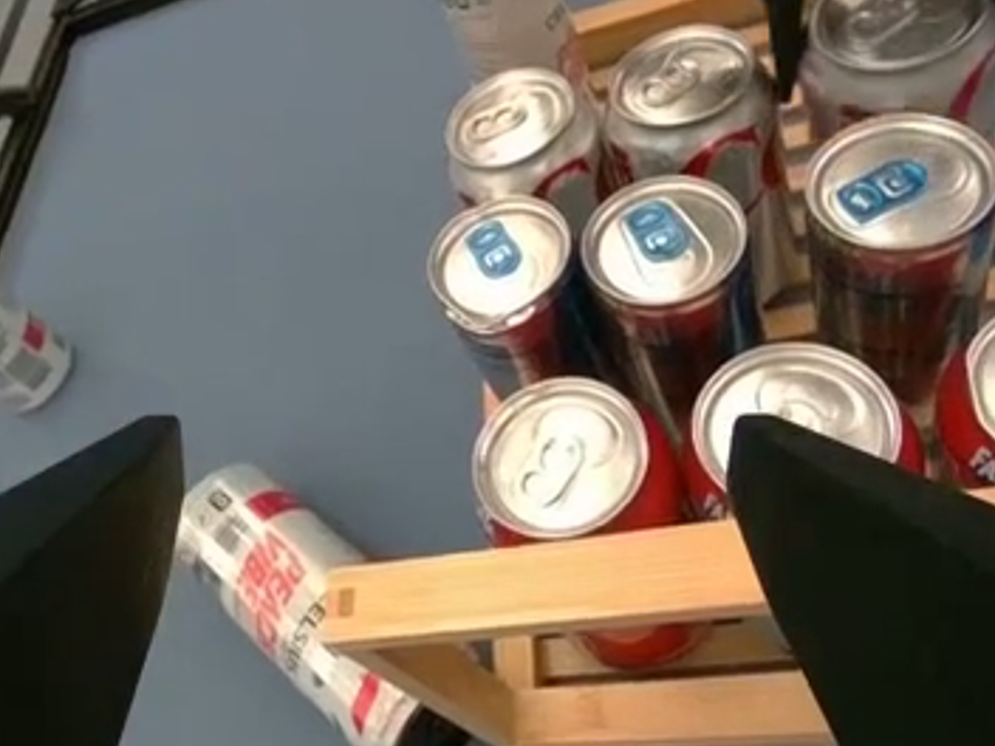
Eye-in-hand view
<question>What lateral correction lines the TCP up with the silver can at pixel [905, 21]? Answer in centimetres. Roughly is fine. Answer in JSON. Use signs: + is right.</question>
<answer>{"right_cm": 18}</answer>
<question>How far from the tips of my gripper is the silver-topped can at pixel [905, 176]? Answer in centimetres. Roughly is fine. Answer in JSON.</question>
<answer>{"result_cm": 23}</answer>
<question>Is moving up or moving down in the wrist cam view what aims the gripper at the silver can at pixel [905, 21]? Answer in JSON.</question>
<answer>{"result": "up"}</answer>
